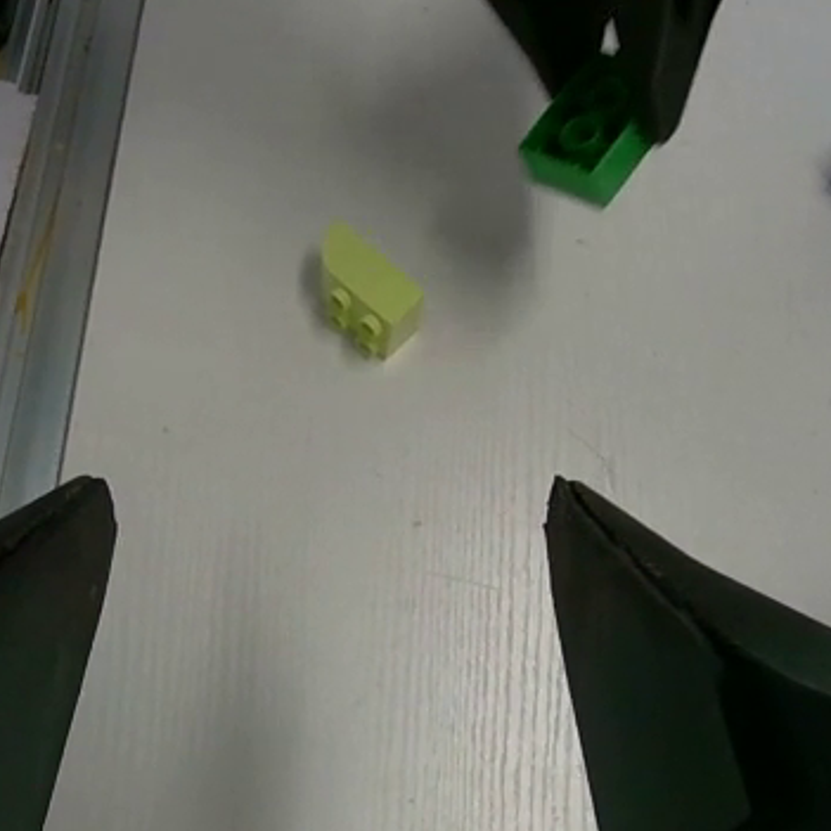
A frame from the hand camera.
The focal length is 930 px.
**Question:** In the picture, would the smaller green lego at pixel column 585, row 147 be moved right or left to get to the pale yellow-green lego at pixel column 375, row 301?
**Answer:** left

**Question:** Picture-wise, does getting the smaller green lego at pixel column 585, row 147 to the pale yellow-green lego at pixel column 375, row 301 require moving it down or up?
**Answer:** down

